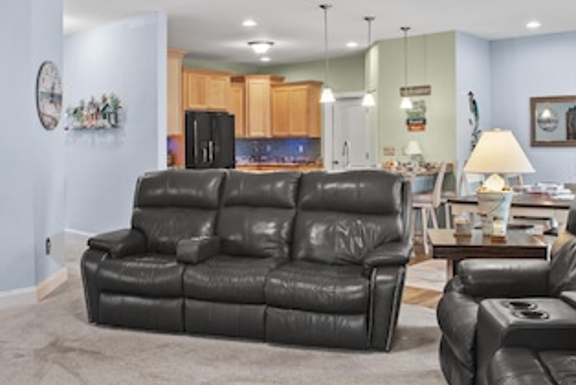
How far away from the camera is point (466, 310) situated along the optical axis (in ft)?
9.60

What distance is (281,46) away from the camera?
919 centimetres

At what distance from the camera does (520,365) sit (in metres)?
2.25

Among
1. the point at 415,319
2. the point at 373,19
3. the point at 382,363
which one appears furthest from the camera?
the point at 373,19

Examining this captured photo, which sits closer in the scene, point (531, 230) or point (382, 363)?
point (382, 363)

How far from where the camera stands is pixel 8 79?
15.7 feet

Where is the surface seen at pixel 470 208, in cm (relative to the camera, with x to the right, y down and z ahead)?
(164, 12, 570)

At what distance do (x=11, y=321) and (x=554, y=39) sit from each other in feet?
23.5

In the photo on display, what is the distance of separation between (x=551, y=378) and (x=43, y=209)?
13.8ft

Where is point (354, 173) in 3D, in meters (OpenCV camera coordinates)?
(0.47, -0.14, 4.36)

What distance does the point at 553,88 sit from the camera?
817 cm

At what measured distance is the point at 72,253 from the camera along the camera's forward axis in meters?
6.96

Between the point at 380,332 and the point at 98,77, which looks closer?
the point at 380,332

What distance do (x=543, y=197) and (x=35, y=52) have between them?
4.66 meters

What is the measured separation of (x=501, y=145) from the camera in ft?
12.1

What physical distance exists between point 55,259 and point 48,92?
1.49m

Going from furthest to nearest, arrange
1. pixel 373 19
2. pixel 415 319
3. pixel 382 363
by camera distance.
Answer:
1. pixel 373 19
2. pixel 415 319
3. pixel 382 363

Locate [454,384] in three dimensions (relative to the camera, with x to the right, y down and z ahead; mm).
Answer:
(760, 868, 2990)

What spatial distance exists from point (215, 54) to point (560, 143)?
17.5 ft

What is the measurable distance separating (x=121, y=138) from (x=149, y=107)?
26.0 inches

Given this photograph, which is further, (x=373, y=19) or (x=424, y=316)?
(x=373, y=19)

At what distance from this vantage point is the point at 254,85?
10.1 meters

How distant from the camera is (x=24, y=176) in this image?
16.1ft
